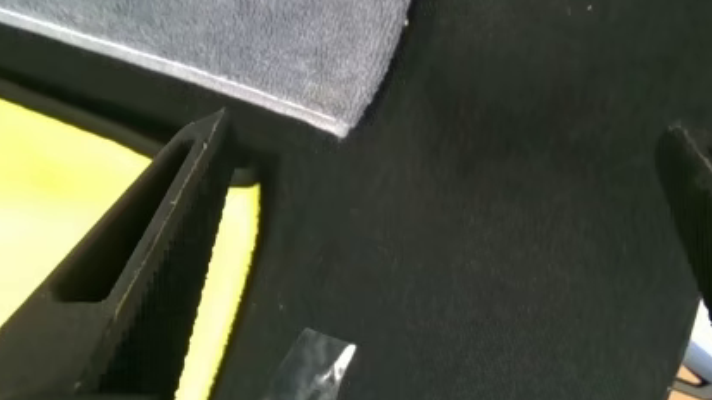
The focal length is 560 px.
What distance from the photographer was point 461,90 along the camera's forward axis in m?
0.215

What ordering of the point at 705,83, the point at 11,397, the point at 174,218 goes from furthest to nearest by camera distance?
the point at 705,83 → the point at 174,218 → the point at 11,397

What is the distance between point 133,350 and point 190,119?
0.529ft

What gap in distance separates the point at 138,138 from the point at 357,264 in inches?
3.97

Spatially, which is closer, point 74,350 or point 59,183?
point 74,350

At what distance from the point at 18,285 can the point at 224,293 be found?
0.287 ft

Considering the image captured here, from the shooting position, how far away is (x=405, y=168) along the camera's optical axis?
22.1cm

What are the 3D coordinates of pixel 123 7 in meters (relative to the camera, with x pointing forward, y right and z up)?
(0.223, -0.091, 0.076)

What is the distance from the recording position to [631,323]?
221 mm

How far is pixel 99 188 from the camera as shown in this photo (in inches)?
9.03

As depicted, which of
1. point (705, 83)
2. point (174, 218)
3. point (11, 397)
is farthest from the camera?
point (705, 83)

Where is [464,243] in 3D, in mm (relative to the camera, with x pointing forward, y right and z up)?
(223, 44, -18)

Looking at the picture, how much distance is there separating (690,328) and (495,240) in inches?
3.50

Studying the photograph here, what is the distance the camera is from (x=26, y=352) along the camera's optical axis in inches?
2.89

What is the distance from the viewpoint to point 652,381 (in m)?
0.223

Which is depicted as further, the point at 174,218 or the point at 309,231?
the point at 309,231

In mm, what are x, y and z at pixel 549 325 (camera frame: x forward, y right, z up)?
(224, 79, -51)

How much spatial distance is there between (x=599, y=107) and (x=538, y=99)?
24mm

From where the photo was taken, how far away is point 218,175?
11.4cm

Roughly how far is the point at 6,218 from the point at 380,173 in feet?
0.504

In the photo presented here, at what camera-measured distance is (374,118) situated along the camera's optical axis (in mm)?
220

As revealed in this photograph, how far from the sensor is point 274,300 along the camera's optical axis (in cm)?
23.4

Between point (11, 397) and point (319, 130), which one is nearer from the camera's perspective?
point (11, 397)
